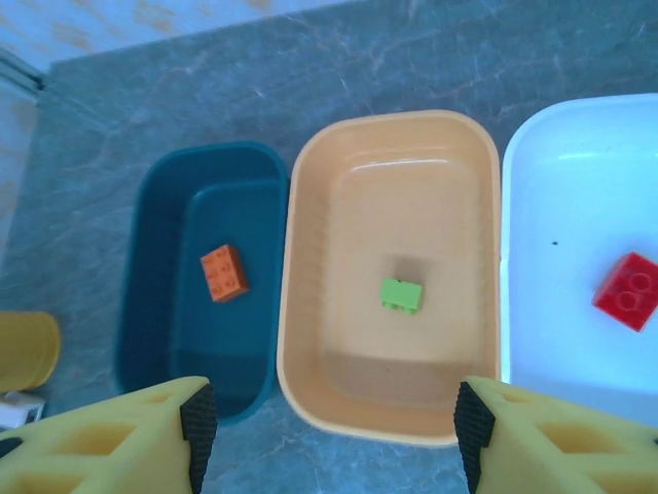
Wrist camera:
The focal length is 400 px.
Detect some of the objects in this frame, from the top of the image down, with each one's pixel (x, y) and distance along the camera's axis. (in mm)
- white plastic tray: [580, 177], 323 mm
- beige plastic tray: [413, 196], 367 mm
- dark teal plastic tray: [192, 202], 443 mm
- orange toy brick: [223, 270], 393 mm
- red toy brick: [629, 293], 278 mm
- green toy brick: [394, 293], 323 mm
- yellow cup: [30, 343], 440 mm

